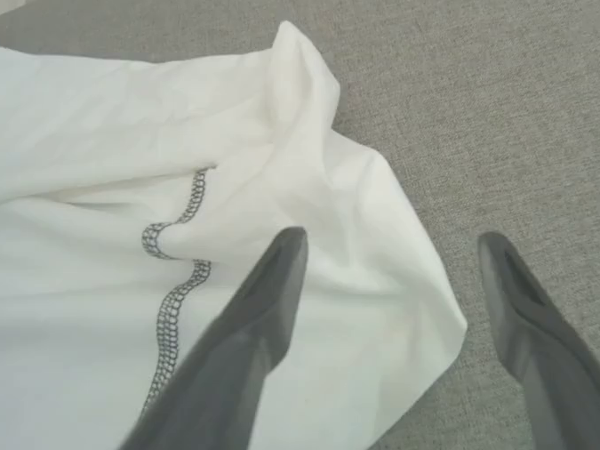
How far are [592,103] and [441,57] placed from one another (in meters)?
0.07

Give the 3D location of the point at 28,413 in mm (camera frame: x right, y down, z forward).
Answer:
(-98, 69, 179)

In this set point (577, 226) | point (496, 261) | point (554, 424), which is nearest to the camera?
point (554, 424)

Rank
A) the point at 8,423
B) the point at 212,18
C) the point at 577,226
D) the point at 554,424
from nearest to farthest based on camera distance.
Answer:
the point at 554,424
the point at 577,226
the point at 8,423
the point at 212,18

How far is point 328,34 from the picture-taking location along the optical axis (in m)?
0.21

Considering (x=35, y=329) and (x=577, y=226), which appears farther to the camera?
(x=35, y=329)

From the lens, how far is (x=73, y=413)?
0.584 ft

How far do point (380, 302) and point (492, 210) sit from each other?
0.177 ft

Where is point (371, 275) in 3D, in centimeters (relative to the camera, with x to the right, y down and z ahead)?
(2.5, 1.8, 15.0)

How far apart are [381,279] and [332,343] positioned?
2.9 centimetres

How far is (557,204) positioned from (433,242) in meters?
0.05

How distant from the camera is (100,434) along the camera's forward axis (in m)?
0.17

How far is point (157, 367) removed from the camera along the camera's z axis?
6.97 inches

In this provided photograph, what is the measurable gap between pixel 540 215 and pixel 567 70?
6.8 cm

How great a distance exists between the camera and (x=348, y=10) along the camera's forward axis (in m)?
0.21

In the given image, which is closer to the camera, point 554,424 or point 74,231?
point 554,424

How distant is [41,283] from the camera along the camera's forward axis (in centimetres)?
19.8

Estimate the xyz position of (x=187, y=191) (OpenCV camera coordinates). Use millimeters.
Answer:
(-45, -14, 190)

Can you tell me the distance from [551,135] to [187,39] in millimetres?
187

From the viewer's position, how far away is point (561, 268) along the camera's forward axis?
0.14m

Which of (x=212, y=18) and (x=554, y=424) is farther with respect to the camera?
(x=212, y=18)

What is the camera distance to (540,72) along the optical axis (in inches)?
6.59

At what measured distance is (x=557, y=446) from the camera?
0.200 feet
